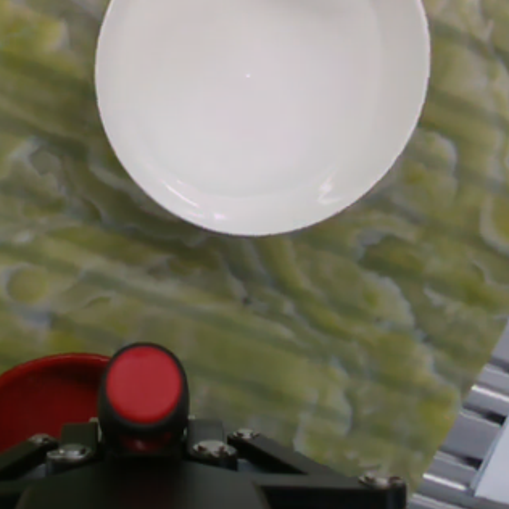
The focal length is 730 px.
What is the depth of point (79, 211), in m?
0.491
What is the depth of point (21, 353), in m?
0.515
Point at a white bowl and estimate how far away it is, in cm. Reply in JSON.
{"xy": [264, 60], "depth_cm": 45.3}
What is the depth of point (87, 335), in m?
0.515
